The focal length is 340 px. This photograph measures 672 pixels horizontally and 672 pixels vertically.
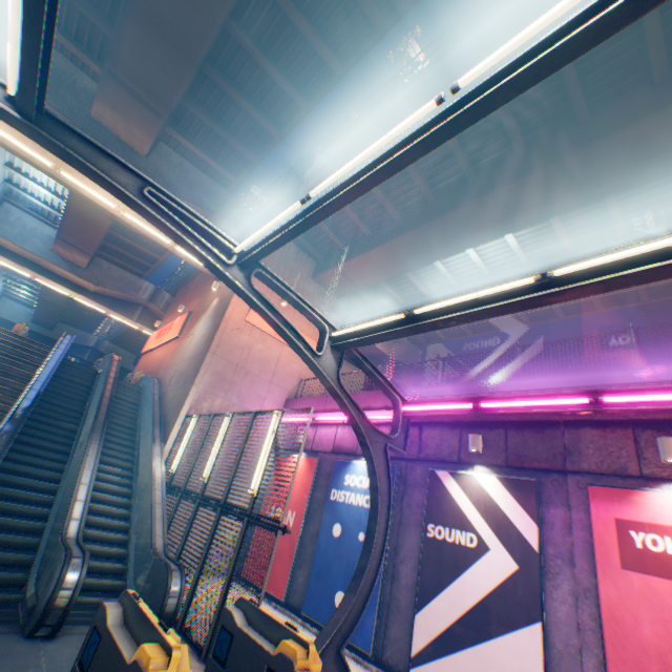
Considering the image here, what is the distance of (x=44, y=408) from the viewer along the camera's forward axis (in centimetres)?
1129

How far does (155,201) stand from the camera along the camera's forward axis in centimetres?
577

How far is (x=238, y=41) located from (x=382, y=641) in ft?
56.9

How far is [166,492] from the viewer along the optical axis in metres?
9.94

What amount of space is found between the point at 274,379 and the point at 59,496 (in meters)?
8.53

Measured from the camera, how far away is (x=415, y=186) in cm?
1414

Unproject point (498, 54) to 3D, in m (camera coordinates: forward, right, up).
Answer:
(3.10, 1.50, 2.60)

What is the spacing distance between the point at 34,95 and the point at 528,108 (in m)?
12.7

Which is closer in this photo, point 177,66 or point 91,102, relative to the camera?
point 177,66

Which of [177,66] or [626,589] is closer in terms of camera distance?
[626,589]

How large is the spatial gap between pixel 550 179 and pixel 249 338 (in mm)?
12838

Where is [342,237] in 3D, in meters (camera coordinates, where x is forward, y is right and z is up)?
(17.52, 0.36, 5.12)

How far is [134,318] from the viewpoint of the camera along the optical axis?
1043 inches

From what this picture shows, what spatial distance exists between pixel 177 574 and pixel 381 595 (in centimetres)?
490

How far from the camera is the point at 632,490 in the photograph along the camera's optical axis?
617 centimetres

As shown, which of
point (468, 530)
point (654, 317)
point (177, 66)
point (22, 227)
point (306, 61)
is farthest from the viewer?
point (654, 317)

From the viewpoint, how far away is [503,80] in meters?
3.34

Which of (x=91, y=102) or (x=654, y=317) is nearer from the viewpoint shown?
(x=91, y=102)

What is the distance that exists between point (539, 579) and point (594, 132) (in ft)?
38.9

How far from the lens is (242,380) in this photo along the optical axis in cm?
1461

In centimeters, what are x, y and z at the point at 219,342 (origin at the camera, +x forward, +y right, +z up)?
(1423, -491, -29)

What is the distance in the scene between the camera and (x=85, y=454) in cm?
921

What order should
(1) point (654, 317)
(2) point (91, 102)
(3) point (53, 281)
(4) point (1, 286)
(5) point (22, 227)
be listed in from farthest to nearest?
(1) point (654, 317) → (4) point (1, 286) → (3) point (53, 281) → (5) point (22, 227) → (2) point (91, 102)
